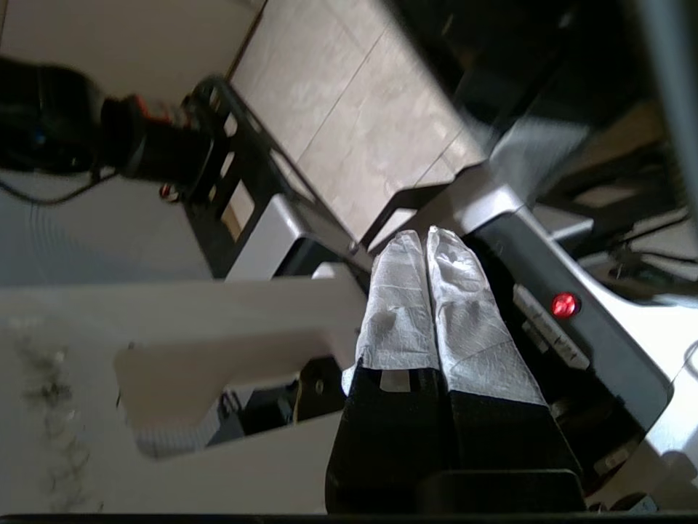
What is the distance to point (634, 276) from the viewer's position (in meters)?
0.466

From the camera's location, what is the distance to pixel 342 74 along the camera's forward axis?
45.88 inches

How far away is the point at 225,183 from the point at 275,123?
91.8cm

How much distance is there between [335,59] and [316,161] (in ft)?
0.844

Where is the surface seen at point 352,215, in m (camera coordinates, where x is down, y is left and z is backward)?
(-0.111, -0.013, -1.127)

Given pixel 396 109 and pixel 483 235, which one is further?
pixel 396 109

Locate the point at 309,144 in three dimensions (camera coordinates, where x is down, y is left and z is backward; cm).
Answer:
(-31.2, 10.1, -126.1)

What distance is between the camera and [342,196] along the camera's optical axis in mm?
1152

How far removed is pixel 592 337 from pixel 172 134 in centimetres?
49.3

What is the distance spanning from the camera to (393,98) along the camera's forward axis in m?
1.038

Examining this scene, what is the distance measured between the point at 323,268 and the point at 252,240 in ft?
0.339

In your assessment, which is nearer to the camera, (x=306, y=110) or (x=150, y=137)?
(x=150, y=137)

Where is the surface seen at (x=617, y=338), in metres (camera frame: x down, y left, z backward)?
(0.081, -0.287, -0.480)

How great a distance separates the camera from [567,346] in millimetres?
519

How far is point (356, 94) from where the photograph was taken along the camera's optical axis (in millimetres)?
1126

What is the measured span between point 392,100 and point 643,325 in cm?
74.7

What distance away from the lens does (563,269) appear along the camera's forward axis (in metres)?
0.517

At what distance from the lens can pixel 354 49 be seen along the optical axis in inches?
44.73

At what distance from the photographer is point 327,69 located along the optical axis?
3.968 ft

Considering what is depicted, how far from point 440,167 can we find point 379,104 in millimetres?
241

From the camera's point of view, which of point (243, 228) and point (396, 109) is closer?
point (243, 228)
